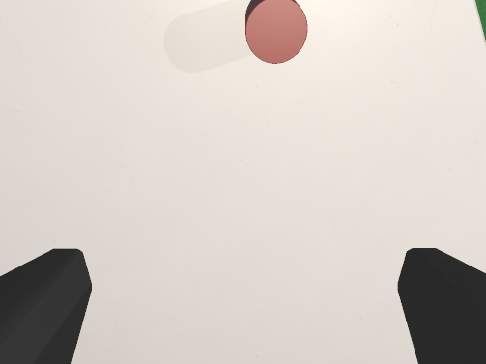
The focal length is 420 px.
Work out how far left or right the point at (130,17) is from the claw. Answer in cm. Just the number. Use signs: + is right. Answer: -9.6
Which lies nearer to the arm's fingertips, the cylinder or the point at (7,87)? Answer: cylinder
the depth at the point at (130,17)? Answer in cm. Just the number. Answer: 35.9
